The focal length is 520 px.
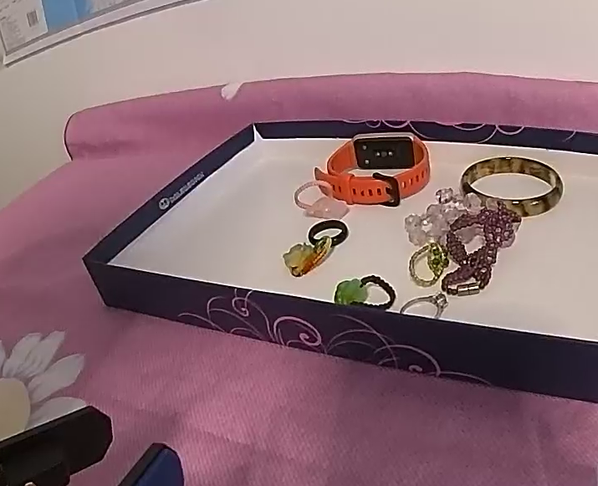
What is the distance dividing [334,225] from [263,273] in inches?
2.02

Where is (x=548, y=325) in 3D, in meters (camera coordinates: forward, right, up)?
(0.196, 0.104, -0.034)

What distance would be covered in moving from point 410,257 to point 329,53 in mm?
249

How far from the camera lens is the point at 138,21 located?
0.514 metres

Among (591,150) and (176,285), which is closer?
(176,285)

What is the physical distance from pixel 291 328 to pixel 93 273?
0.131 meters

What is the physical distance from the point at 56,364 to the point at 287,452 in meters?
0.151

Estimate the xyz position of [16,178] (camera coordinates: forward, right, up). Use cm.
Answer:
(82.5, -51.5, 12.8)

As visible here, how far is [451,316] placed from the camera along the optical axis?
214 mm

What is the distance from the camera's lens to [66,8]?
0.554 meters

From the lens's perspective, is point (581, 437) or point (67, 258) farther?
point (67, 258)

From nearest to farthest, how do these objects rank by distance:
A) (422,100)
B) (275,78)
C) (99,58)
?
(422,100)
(275,78)
(99,58)

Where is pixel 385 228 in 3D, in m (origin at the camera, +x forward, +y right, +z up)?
(0.284, 0.048, 0.008)

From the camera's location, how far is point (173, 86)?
1.765 ft

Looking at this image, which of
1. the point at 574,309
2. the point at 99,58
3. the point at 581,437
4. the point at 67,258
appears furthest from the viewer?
the point at 99,58

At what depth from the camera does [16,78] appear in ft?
2.224

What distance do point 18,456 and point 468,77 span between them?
0.379 m

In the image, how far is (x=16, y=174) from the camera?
2.676 ft

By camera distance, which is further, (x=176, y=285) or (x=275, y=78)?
(x=275, y=78)

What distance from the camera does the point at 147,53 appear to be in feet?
1.739

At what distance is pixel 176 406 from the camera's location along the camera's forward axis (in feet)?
0.685

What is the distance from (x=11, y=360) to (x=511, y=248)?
0.946 feet

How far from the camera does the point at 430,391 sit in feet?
0.603
